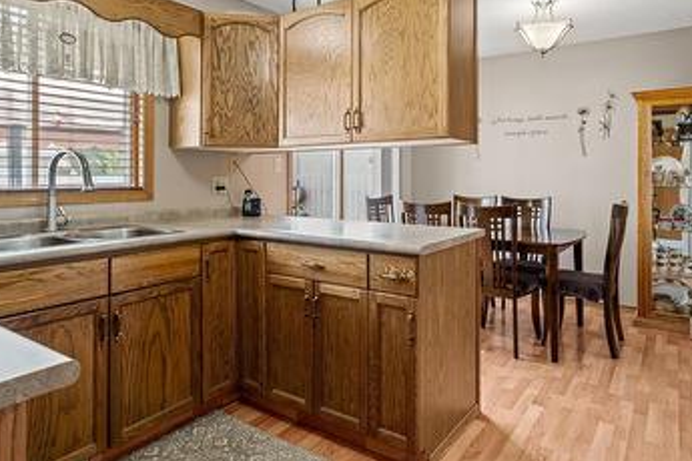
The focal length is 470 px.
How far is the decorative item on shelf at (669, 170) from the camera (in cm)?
371.7
